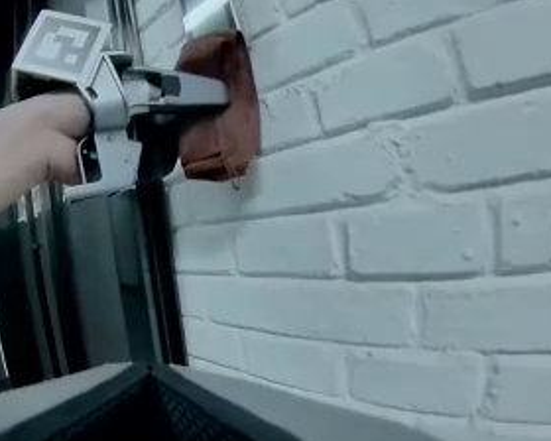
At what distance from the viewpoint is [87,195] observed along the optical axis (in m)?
0.196

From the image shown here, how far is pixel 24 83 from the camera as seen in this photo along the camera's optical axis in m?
0.164

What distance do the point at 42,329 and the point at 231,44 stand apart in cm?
162.6

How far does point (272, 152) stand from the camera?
1.028ft

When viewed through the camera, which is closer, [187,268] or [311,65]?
[311,65]

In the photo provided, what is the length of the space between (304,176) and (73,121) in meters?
0.215

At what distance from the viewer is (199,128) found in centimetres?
27.0

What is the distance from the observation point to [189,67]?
273mm

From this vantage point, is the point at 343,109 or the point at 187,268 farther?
the point at 187,268

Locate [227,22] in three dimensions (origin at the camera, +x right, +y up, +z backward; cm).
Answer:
(-3.7, 21.0, -28.4)

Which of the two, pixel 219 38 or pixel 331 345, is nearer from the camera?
pixel 219 38

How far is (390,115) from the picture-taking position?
0.842 ft

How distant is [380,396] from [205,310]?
0.749 ft

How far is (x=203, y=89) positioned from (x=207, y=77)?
3.3cm

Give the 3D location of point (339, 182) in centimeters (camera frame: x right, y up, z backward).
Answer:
(5.9, 3.4, -28.5)

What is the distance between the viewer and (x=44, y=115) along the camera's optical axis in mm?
164

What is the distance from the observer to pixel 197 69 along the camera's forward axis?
0.900ft

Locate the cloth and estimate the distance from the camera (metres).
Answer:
(237, 121), 0.278 metres
